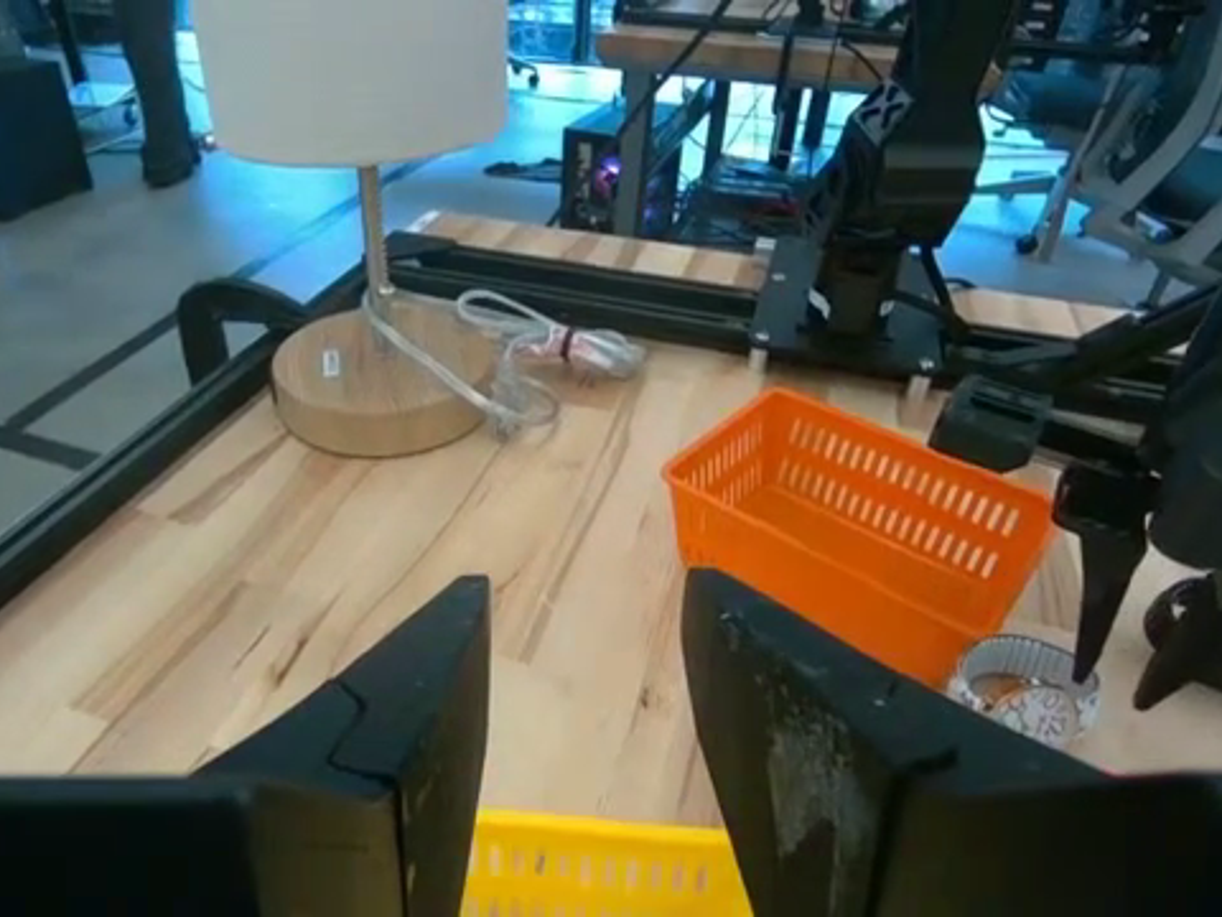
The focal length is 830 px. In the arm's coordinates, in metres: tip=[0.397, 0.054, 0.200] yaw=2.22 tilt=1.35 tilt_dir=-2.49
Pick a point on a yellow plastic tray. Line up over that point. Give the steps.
Yellow plastic tray: at (589, 864)
Where the gripper would land: below the picture
Offset right in the picture ≈ 0.012 m
Offset up in the picture ≈ 0.064 m
Picture right, in the arm's axes = (cos(yaw), sin(yaw)) = (cos(2.22), sin(2.22)) = (-0.605, 0.797)
Picture up, in the arm's axes = (-sin(yaw), cos(yaw)) = (-0.797, -0.605)
Move = offset right · picture right + offset up · picture up = 0.012 · (-0.605, 0.797) + 0.064 · (-0.797, -0.605) = (-0.058, -0.029) m
Target = tip + move = (0.397, 0.054) + (-0.058, -0.029) = (0.339, 0.025) m
Distance to move = √((-0.058)² + (-0.029)²) = 0.065 m
Already lined up (within 0.02 m)? 0.065 ≥ 0.02, so no
